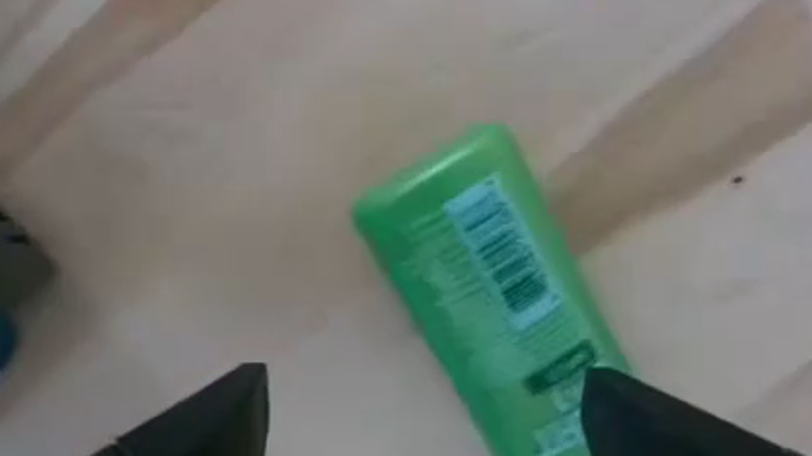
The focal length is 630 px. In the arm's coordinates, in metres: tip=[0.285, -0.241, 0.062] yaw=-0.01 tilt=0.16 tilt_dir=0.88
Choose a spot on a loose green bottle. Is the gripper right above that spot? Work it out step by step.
Loose green bottle: pixel (501, 320)
Spot straight below the gripper: (387, 327)
Gap right in the image: about 0.020 m
Gap up in the image: about 0.009 m
Image right, in the arm's axes = (cos(yaw), sin(yaw)) = (cos(-0.01), sin(-0.01)) = (1.000, -0.010)
Image up, in the arm's axes = (-sin(yaw), cos(yaw)) = (0.010, 1.000)
Move = gap right * image right + gap up * image up = 0.020 * (1.000, -0.010) + 0.009 * (0.010, 1.000) = (0.020, 0.009) m
Target = tip + move = (0.285, -0.241) + (0.020, 0.009) = (0.305, -0.232) m
Length of the move = sqrt(0.020^2 + 0.009^2) = 0.022 m
Lined up (within 0.02 m)? 0.022 >= 0.02, so no
